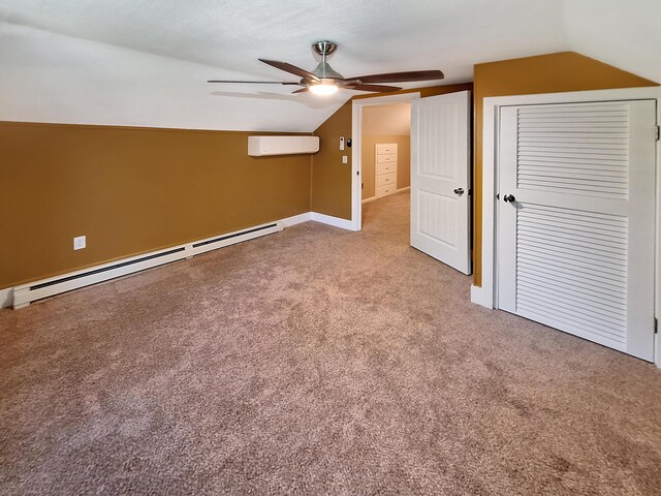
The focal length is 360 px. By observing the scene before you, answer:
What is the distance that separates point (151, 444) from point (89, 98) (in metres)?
2.90

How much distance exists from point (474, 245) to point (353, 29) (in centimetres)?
199

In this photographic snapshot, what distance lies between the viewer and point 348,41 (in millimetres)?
2459

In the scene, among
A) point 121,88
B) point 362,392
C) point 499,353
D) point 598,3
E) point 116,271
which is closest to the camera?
point 598,3

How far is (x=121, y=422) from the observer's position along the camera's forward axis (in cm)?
185

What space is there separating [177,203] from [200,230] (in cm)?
49

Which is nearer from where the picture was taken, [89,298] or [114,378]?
[114,378]

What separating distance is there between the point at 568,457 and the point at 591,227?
1.55m

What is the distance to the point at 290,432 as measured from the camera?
178 centimetres

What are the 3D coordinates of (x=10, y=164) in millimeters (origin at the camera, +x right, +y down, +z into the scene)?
(-2661, -692, 3031)

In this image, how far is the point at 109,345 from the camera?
8.44 ft

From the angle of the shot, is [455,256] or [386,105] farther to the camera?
[386,105]

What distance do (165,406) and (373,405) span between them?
1123 millimetres

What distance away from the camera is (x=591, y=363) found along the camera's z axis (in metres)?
2.33

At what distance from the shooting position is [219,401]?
201 centimetres

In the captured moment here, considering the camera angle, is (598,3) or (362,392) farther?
(362,392)

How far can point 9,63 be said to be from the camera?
2492mm

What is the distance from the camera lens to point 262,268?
410 cm

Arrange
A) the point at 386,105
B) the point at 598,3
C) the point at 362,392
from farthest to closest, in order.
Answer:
1. the point at 386,105
2. the point at 362,392
3. the point at 598,3

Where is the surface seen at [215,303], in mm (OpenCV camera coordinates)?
(-1024, 491, 3238)

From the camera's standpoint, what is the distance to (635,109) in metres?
2.21

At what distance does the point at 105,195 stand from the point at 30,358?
1.81 meters

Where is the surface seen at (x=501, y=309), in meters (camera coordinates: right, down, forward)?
(1.44, 0.52, 3.07)
